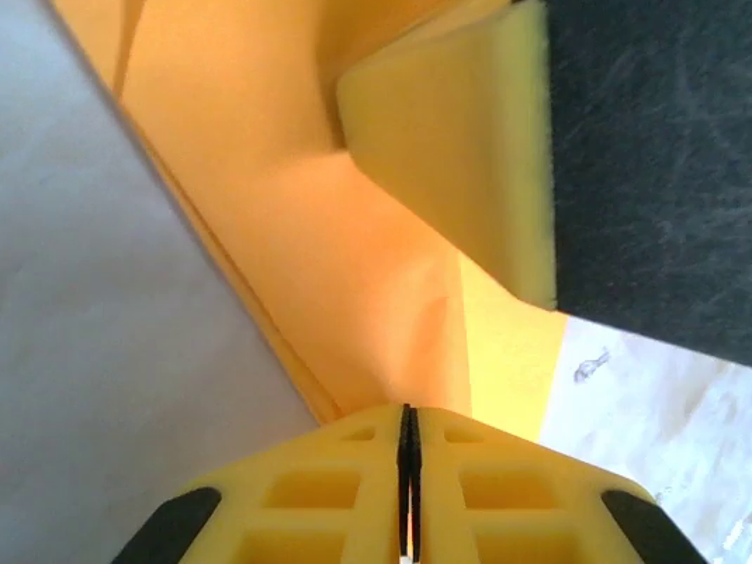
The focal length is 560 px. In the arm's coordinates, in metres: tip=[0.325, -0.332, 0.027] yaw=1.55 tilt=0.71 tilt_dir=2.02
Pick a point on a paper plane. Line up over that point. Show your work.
Paper plane: at (304, 213)
Spot straight below the gripper: (379, 411)
Error right in the image ≈ -0.014 m
Error up in the image ≈ 0.038 m
Image right, in the arm's axes = (cos(yaw), sin(yaw)) = (cos(1.55), sin(1.55)) = (0.021, 1.000)
Image up, in the arm's axes = (-sin(yaw), cos(yaw)) = (-1.000, 0.021)
Move = error right × image right + error up × image up = -0.014 × (0.021, 1.000) + 0.038 × (-1.000, 0.021) = (-0.038, -0.013) m
Target = tip + move = (0.325, -0.332) + (-0.038, -0.013) = (0.287, -0.345) m
Length of the move = √((-0.038)² + (-0.013)²) = 0.040 m
Lined up already (within 0.02 m)? 0.040 ≥ 0.02, so no
